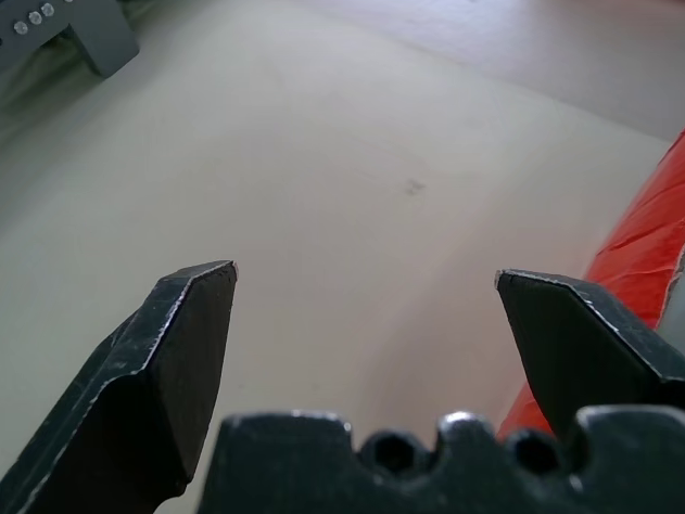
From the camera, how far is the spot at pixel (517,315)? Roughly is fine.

I'd say 4 in.

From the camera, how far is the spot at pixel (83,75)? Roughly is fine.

I'd say 11 in.

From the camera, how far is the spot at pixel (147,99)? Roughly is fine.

I'd say 10 in.

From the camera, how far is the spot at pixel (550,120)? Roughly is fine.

I'd say 9 in.

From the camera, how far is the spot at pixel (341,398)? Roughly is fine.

I'd say 6 in.

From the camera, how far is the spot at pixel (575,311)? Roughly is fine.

I'd say 3 in.

